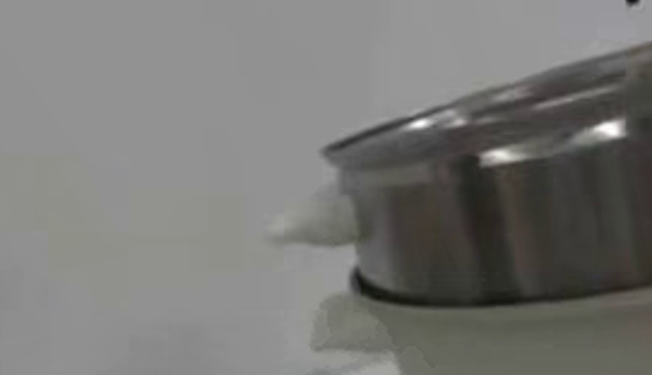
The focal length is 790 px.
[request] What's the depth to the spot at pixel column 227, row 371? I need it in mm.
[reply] 731
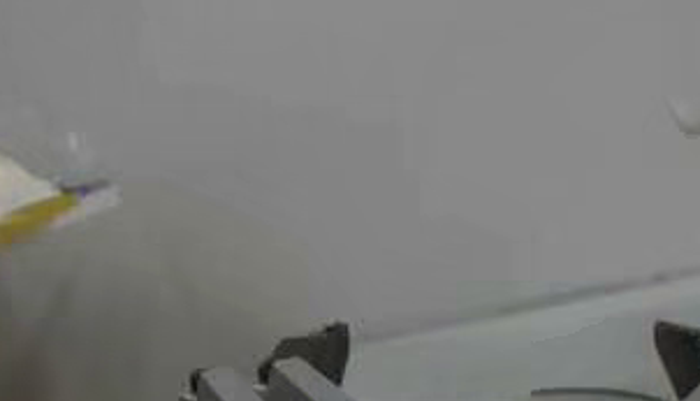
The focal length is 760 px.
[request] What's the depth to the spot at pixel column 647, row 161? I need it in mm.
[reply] 656
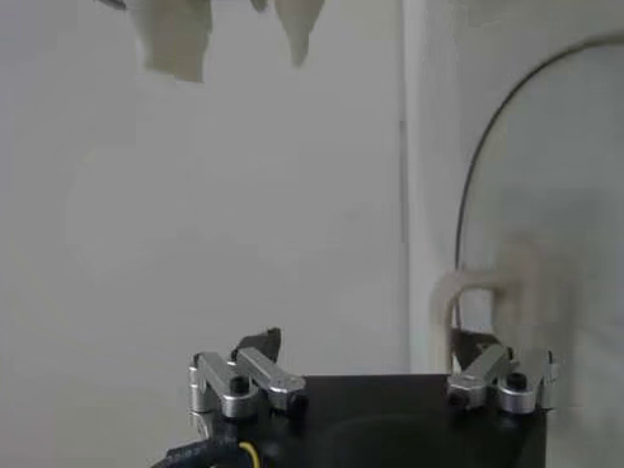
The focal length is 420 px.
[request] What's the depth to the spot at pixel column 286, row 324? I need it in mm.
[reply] 545
